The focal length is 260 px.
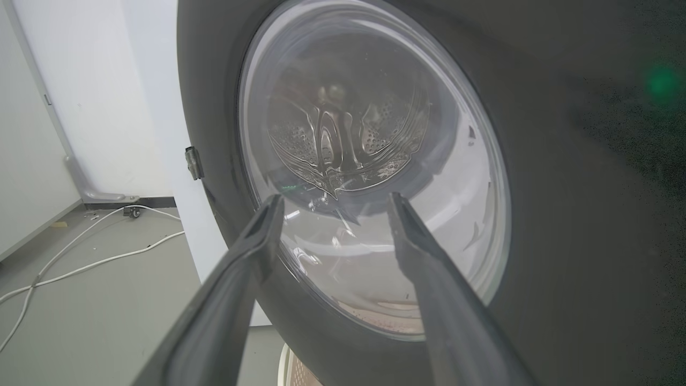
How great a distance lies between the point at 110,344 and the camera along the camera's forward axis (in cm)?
58.5

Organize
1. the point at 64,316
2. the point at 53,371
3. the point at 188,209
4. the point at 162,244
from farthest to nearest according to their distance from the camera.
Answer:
the point at 162,244, the point at 64,316, the point at 53,371, the point at 188,209

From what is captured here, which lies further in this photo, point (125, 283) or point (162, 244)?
point (162, 244)

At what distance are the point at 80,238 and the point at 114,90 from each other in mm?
545

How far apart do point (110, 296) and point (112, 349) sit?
0.625 feet

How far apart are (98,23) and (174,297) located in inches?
33.74

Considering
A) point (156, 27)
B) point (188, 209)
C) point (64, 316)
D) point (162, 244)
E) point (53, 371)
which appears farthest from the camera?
point (162, 244)

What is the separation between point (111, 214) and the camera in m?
1.044

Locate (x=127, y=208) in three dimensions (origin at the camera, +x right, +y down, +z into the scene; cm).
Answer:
(-84.6, 9.2, 103.0)

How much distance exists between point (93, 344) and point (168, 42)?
70.5 cm

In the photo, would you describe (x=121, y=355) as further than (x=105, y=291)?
No

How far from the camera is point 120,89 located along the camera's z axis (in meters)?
0.866

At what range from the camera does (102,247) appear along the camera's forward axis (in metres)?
0.882

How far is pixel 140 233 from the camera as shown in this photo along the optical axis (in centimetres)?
94.6

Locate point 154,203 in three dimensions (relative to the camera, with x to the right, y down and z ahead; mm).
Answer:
(-763, 73, 1074)

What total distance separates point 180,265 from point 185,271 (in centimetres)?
3.4

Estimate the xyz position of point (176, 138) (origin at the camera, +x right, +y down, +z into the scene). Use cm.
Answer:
(-24.1, -7.0, 38.6)

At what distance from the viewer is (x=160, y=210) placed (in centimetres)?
107.3

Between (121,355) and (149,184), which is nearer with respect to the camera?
(121,355)

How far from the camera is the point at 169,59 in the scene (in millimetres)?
340

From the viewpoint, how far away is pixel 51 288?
2.368 feet

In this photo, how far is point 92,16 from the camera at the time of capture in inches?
29.88

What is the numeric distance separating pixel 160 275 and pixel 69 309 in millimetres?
223
